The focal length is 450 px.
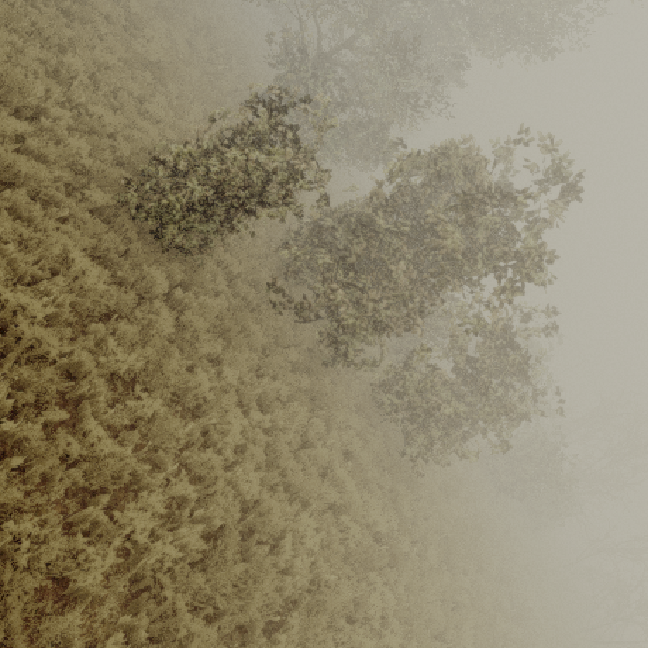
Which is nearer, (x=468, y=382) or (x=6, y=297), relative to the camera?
(x=6, y=297)

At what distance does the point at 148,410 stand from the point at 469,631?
1054 cm

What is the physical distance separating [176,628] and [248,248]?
27.9 ft

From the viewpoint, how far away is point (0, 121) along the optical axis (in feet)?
21.7

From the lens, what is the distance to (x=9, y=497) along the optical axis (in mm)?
4486

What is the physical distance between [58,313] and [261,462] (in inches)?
170

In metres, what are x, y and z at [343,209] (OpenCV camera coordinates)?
(0.55, -3.17, 12.13)

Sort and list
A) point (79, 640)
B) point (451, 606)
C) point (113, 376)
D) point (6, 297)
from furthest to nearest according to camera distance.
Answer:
1. point (451, 606)
2. point (113, 376)
3. point (6, 297)
4. point (79, 640)

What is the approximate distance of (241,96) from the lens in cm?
1967

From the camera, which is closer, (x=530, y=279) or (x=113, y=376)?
(x=113, y=376)

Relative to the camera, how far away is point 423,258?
10.1 meters

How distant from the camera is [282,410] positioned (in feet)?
31.3

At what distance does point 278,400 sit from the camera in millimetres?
9989

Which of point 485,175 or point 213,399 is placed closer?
point 213,399

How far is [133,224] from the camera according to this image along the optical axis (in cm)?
793

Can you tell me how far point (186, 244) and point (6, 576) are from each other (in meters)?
5.07

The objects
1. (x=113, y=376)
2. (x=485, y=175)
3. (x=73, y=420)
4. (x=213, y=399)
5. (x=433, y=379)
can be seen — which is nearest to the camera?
(x=73, y=420)

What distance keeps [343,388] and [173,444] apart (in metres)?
6.88

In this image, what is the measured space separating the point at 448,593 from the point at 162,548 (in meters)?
9.17

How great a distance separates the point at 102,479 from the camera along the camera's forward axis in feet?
17.9

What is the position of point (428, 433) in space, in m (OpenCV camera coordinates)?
(2.93, 2.97, 12.48)

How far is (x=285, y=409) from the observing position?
388 inches

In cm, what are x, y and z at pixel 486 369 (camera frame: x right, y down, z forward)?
(427, 116, 1159)
